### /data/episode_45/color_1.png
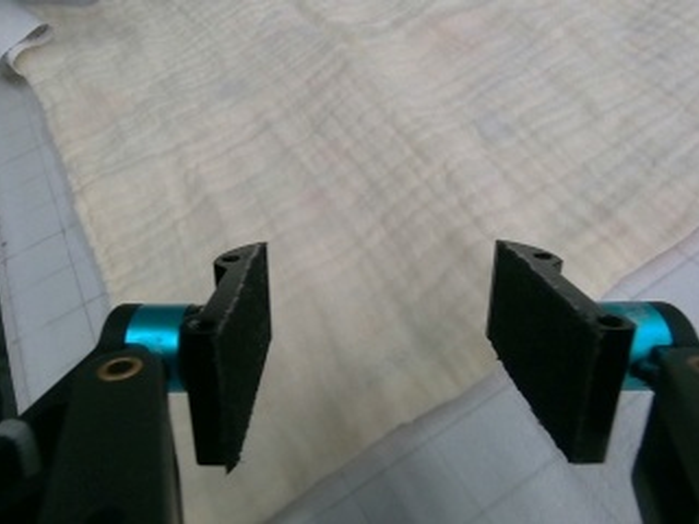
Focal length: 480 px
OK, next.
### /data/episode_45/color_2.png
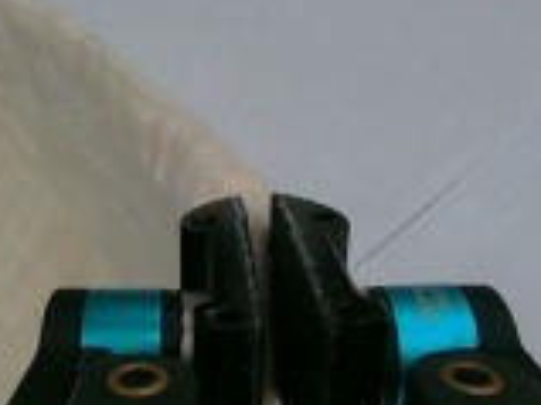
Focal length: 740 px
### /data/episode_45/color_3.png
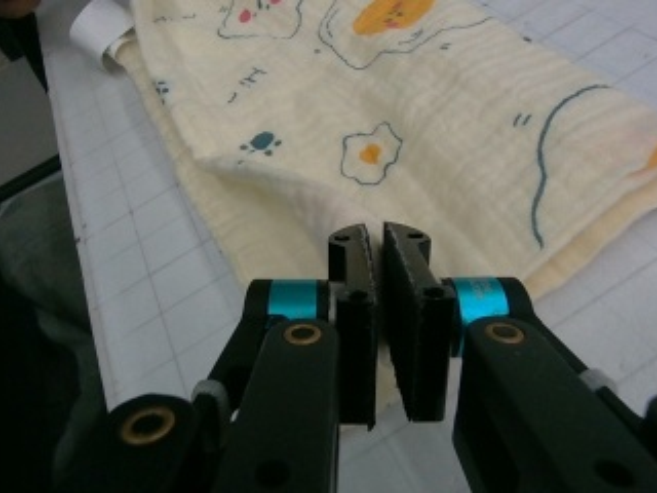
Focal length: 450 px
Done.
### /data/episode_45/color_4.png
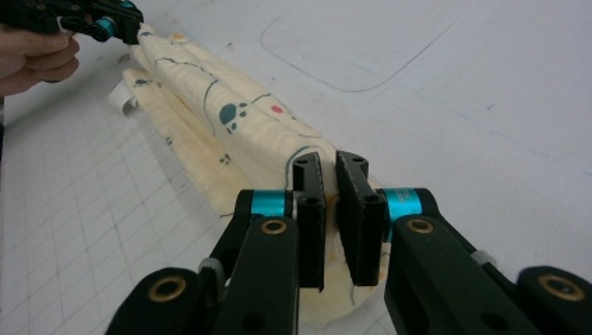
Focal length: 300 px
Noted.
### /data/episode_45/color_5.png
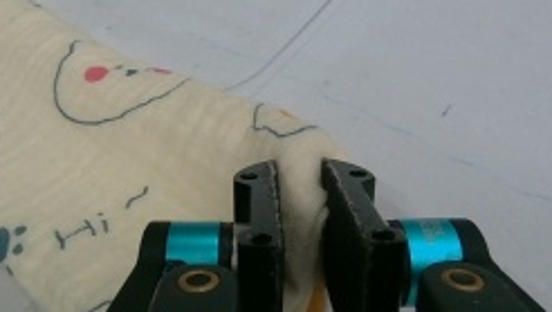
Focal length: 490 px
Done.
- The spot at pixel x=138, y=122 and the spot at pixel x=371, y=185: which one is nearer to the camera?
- The spot at pixel x=371, y=185 is closer.
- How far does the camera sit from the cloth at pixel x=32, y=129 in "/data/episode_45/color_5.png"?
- It's 0.151 meters away.
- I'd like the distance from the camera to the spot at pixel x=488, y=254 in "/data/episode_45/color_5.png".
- The depth is 0.076 meters.
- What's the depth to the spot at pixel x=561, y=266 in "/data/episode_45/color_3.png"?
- Maybe 0.115 meters.
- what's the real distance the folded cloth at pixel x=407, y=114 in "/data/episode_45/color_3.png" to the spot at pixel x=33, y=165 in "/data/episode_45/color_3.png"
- Best guess: 1.583 meters.
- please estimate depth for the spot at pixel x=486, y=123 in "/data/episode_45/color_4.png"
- 0.156 meters or so.
